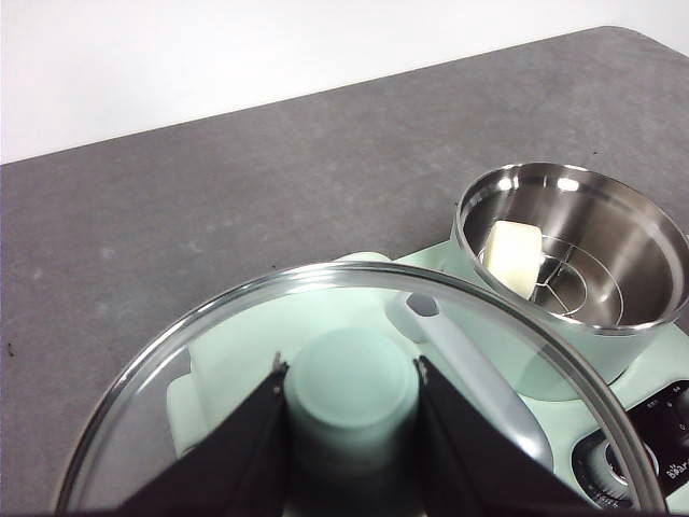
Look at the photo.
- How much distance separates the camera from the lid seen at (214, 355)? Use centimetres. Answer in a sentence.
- Seen from the camera, the lid seen at (214, 355) lies at a depth of 17.1 centimetres.
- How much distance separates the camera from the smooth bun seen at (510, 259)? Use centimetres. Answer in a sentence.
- Seen from the camera, the smooth bun seen at (510, 259) lies at a depth of 34.9 centimetres.
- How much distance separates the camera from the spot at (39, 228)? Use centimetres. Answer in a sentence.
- Seen from the camera, the spot at (39, 228) lies at a depth of 50.9 centimetres.
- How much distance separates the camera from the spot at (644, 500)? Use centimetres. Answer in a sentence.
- Seen from the camera, the spot at (644, 500) lies at a depth of 13.1 centimetres.
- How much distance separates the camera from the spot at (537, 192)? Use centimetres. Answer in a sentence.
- Seen from the camera, the spot at (537, 192) lies at a depth of 38.8 centimetres.
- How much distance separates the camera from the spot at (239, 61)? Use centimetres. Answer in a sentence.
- Seen from the camera, the spot at (239, 61) lies at a depth of 63.7 centimetres.
